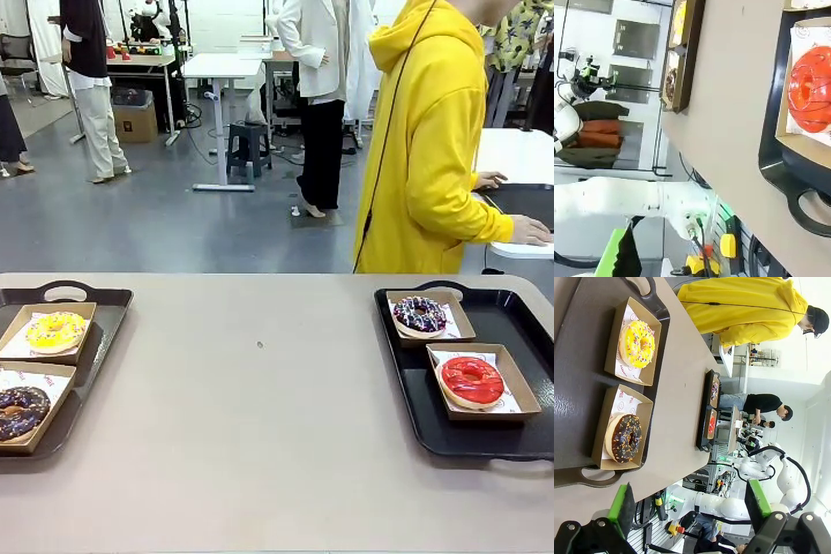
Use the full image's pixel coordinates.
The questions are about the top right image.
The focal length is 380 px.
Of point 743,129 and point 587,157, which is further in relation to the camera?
point 587,157

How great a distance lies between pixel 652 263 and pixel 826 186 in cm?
456.2

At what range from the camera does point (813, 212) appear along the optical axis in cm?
40.8

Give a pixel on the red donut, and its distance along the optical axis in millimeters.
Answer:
(819, 88), 372 millimeters

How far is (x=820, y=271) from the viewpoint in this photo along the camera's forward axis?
40.2 centimetres

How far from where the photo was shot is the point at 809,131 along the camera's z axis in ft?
1.279

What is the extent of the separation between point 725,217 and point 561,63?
361.7 centimetres

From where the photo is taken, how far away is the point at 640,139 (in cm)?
452.0

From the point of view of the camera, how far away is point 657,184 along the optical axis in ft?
3.750

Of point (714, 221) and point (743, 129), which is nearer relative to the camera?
point (743, 129)

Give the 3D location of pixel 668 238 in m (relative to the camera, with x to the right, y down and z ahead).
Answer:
(-0.296, 1.181, 4.368)

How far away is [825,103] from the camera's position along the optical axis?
0.363 m

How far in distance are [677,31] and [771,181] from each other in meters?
0.657

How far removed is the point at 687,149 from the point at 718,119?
207 mm

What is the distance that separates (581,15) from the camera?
13.232 ft

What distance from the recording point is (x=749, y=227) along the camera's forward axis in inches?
22.98

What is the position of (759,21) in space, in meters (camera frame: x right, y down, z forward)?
(0.111, -0.198, 0.613)

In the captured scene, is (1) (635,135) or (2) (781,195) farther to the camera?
(1) (635,135)
